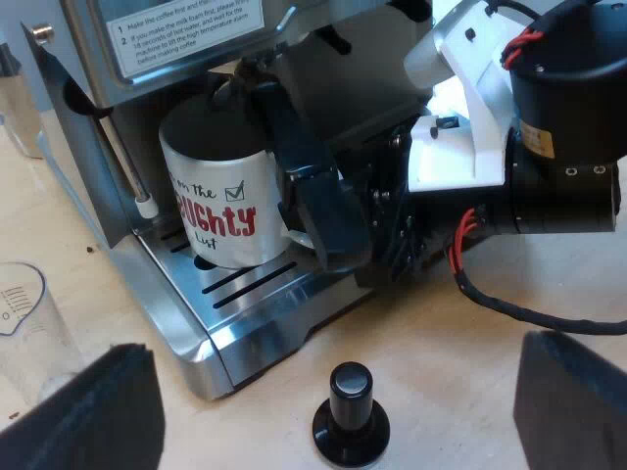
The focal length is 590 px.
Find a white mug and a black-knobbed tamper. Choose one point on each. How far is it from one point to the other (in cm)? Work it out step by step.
White mug: pixel (211, 191), depth ≈ 35.5 cm
Black-knobbed tamper: pixel (351, 415), depth ≈ 34.3 cm
Difference in the image plane ≈ 15.5 cm
Depth difference = 35.5 - 34.3 = 1.2 cm
Total distance = sqrt(difference in the image plane^2 + depth difference^2) = sqrt(15.5^2 + 1.2^2) = 15.5 cm
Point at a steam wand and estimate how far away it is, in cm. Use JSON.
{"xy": [132, 176], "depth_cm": 38.8}
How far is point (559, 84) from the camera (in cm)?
25.9
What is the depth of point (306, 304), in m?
0.40
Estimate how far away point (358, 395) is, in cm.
32.9
